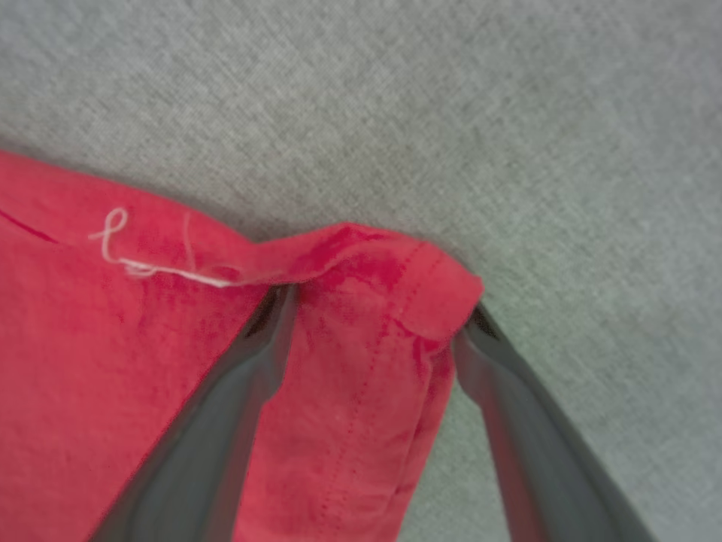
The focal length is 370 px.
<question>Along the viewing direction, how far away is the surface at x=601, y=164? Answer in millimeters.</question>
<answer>About 87 millimeters.</answer>
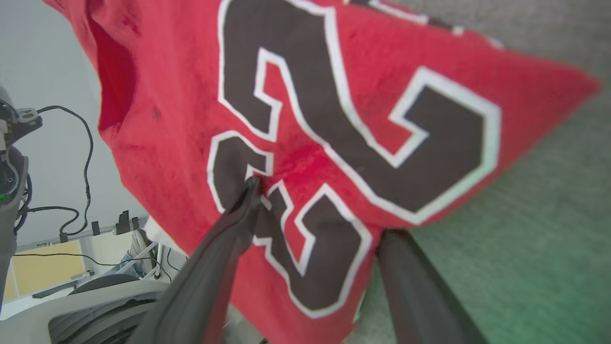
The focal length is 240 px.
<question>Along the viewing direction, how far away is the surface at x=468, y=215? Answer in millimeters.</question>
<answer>About 66 millimeters.</answer>
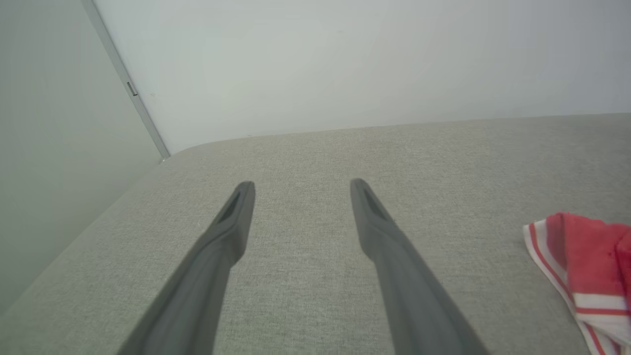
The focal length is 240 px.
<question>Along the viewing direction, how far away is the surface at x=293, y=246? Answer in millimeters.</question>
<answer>About 232 millimeters.</answer>
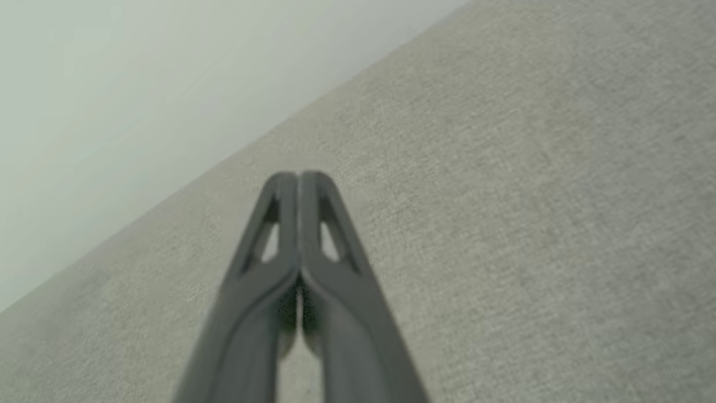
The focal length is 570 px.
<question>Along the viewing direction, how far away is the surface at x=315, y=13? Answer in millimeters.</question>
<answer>About 611 millimeters.</answer>
